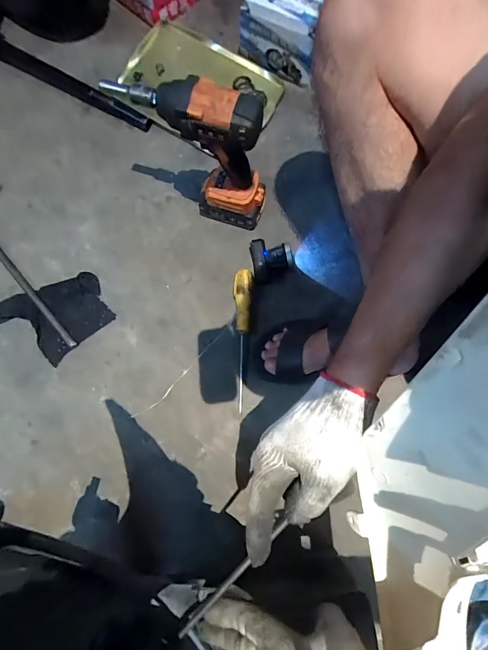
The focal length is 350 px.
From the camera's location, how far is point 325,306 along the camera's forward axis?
1.957ft

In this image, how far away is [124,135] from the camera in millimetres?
712

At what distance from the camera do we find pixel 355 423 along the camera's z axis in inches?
9.92

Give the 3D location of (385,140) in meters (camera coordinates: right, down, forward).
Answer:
(0.140, -0.183, 0.343)

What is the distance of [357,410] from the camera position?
10.02 inches

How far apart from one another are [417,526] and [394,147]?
0.336m

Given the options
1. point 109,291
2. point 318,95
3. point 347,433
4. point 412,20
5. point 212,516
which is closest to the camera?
point 347,433

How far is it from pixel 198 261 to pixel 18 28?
2.272 feet

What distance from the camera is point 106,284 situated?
0.624m

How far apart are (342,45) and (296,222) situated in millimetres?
340

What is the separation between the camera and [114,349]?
0.608 metres

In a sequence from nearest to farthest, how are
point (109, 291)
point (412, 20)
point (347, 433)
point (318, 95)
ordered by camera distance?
point (347, 433) → point (412, 20) → point (318, 95) → point (109, 291)

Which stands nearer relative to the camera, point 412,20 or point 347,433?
point 347,433

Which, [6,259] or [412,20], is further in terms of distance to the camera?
[6,259]

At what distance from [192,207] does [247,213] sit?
129 millimetres

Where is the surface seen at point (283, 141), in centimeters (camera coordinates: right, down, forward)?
(7.9, -36.8, 69.3)

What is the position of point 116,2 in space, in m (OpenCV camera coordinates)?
(-0.283, -0.719, 0.770)

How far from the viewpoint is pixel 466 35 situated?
0.294 meters

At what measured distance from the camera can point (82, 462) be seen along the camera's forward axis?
0.569 meters

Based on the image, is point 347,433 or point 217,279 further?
point 217,279

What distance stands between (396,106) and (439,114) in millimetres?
40

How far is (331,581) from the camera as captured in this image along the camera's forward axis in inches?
16.92

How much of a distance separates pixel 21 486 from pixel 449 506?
0.615 m
